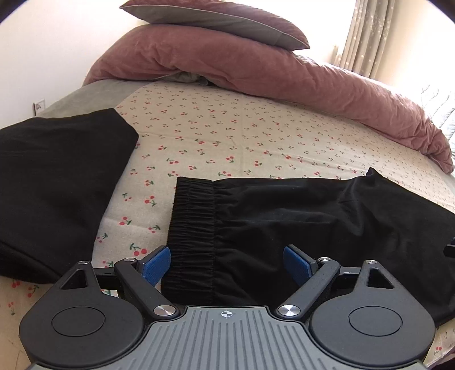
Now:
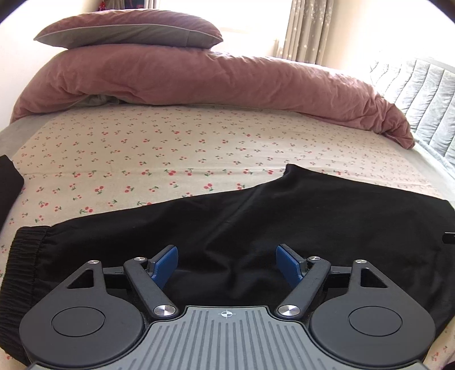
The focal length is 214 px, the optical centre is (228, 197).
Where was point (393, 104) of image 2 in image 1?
[440, 130]
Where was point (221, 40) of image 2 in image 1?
[308, 47]
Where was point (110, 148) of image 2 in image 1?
[223, 125]
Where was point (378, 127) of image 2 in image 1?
[425, 148]
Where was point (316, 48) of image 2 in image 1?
[372, 60]
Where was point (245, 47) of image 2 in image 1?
hidden
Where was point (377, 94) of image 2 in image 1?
[428, 119]
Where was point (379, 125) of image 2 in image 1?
[426, 147]
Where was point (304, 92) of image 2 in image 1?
[371, 107]
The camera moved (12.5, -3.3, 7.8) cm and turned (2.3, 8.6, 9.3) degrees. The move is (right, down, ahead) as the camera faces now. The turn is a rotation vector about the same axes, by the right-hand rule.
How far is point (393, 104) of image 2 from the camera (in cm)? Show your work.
In image 1: (440, 130)
Lens distortion: too large to triangulate
Depth by eye ≈ 74.8 cm
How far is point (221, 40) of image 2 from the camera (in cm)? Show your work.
In image 1: (308, 47)
Lens distortion: too large to triangulate
Depth by eye ≈ 53.2 cm
